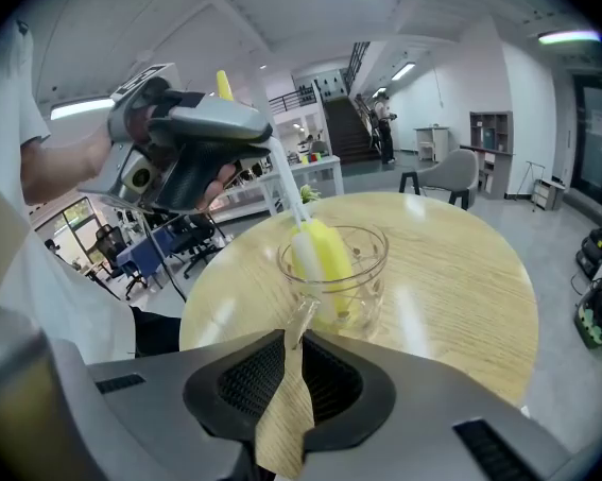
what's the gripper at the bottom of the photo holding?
a flat wooden utensil
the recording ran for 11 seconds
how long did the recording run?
11 seconds
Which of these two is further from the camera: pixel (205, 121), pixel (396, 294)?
pixel (396, 294)
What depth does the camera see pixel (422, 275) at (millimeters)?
169
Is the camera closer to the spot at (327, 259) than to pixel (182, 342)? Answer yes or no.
Yes.
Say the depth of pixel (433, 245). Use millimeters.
205
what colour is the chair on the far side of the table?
grey
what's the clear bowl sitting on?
a round table
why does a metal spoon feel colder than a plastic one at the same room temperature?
metal conducts heat away from your hand faster than plastic does.
